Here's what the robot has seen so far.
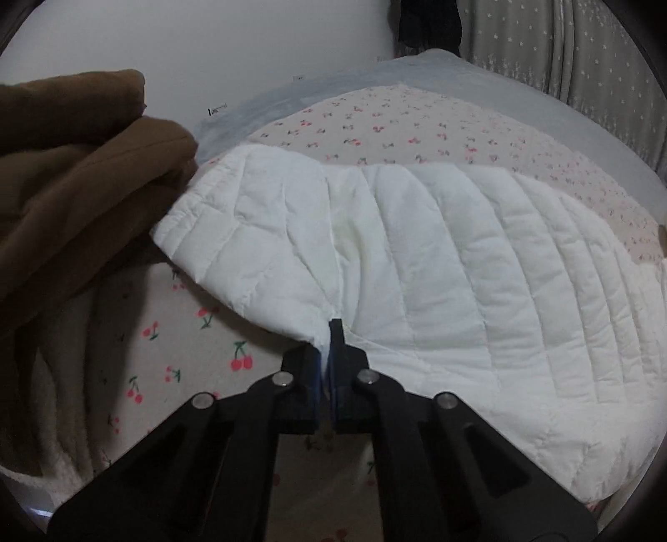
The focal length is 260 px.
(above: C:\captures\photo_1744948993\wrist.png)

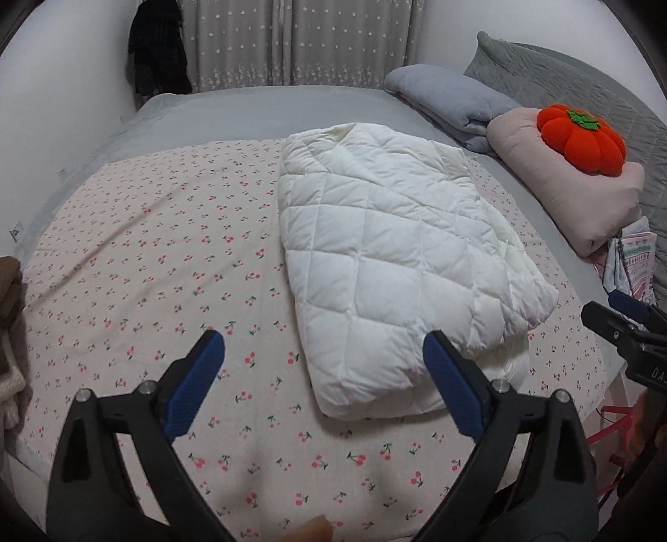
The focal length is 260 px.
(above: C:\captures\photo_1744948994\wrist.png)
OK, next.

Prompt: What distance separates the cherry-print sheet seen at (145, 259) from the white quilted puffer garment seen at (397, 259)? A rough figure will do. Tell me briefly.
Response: Straight line: 349 mm.

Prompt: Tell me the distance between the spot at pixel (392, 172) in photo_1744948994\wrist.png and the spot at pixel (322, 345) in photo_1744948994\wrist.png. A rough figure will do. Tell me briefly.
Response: Best guess: 171 mm.

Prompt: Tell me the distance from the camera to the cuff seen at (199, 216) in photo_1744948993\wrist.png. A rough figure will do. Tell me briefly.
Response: Maybe 137 mm.

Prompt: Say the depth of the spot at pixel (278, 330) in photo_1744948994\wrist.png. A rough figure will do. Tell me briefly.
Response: 277 mm or so.

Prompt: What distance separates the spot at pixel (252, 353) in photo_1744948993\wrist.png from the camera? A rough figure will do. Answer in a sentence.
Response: It's 110 mm away.

